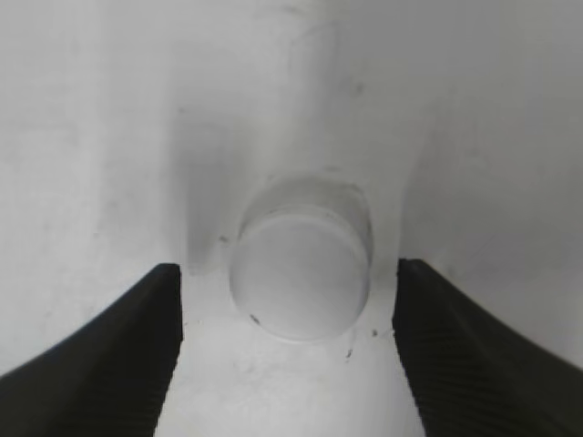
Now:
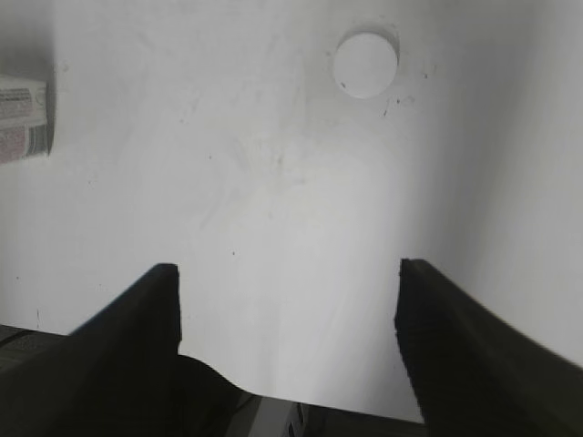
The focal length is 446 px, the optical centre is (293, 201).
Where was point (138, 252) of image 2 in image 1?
out of view
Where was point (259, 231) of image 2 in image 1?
out of view
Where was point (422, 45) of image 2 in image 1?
[422, 230]
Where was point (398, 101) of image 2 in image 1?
[375, 333]
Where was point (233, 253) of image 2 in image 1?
out of view
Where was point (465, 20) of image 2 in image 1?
[517, 182]
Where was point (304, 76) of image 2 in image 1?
hidden
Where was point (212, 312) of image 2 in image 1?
out of view
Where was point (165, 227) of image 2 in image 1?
out of view
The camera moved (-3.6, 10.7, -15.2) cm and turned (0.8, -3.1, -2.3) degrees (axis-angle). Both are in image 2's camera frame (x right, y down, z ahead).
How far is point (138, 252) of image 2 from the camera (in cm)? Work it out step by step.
Match in image 1: out of view, so can't triangulate
Estimated depth ≈ 34.6 cm
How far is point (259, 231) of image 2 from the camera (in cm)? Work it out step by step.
Match in image 1: out of view, so can't triangulate
Estimated depth ≈ 32.5 cm
